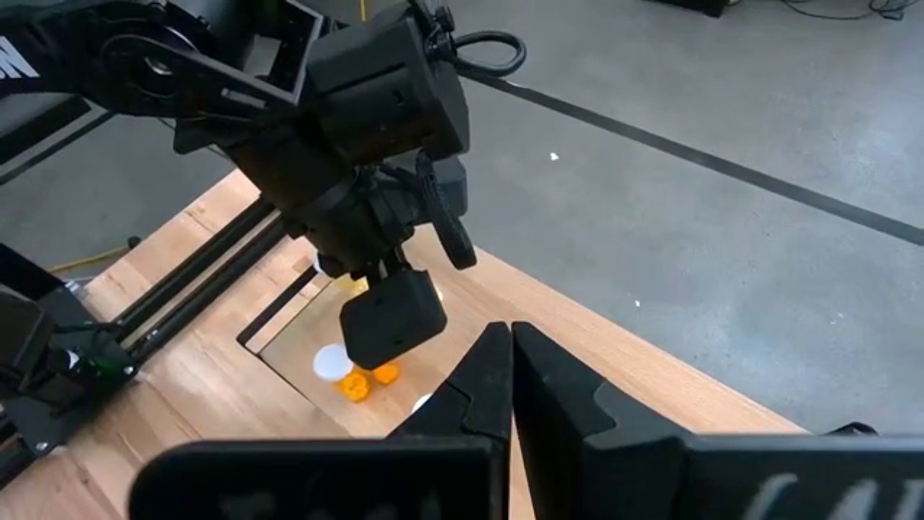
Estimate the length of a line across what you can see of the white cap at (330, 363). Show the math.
True size ≈ 2.7 cm
Edge pixels: (322, 347), (340, 380)
Size in pixels = √((340 − 322)² + (380 − 347)²) = 38 px
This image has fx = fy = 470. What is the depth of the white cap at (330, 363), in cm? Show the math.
Distance from the camera = focal length × true size / size in pixels = 470 × 2.7 / 38 = 33.4 cm
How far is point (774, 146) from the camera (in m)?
1.785
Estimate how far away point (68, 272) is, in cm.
181.1
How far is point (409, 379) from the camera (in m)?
0.379
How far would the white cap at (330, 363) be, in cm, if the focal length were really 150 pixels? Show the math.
Distance from the camera = focal length × true size / size in pixels = 150 × 2.7 / 38 = 10.7 cm
